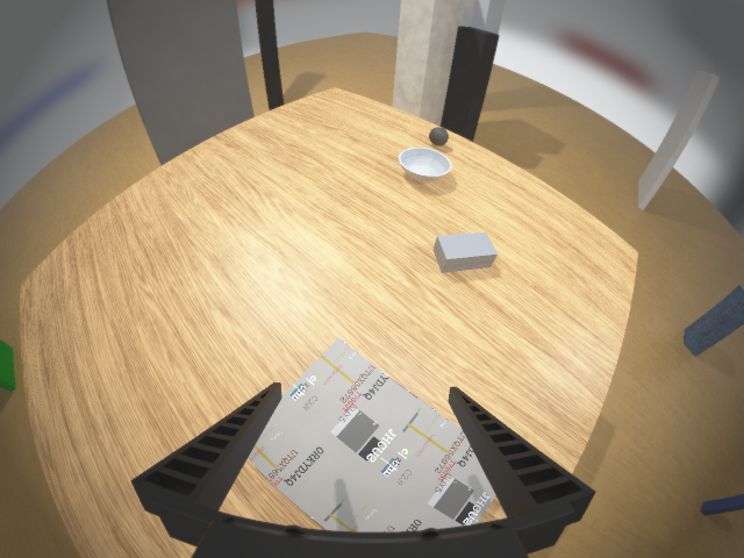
shift to point the fingers at the bowl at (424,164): 10.3 centimeters right and 25.1 centimeters up
end effector proximity winner the book vs the block: The book
required lateral move for the point at (294,250): Left
forward gap from the jaw tips along the approach axis to the bowl: 34.7 centimeters
shift to point the fingers at the point at (152,272): 31.3 centimeters left and 6.6 centimeters up
forward gap from the jaw tips along the approach axis to the point at (152,272): 19.1 centimeters
the point at (570,248) left or right of hand: Right
